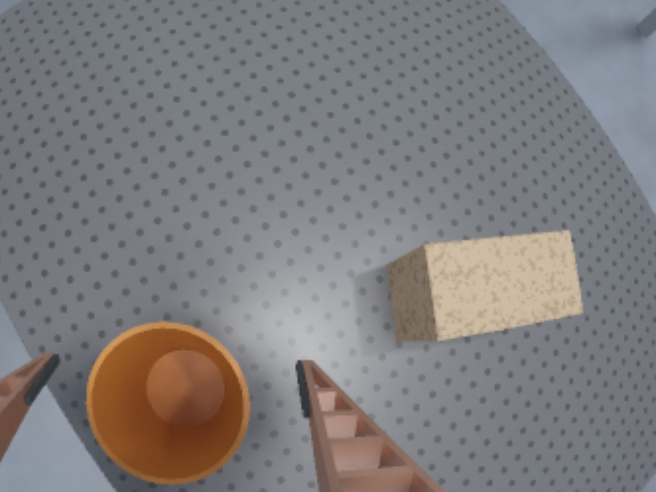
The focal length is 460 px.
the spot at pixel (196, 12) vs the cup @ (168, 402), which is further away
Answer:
spot at pixel (196, 12)
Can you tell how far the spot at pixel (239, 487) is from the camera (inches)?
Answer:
10.8
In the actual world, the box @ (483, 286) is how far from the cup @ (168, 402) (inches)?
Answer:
8.1
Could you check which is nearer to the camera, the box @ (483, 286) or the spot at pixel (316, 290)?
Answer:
box @ (483, 286)
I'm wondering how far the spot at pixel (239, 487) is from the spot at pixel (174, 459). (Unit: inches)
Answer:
2.9
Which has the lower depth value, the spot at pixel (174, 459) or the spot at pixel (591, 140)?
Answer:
spot at pixel (174, 459)
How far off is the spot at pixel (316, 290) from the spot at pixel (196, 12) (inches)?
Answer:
9.7
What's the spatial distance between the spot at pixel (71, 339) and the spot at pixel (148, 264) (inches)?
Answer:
3.0
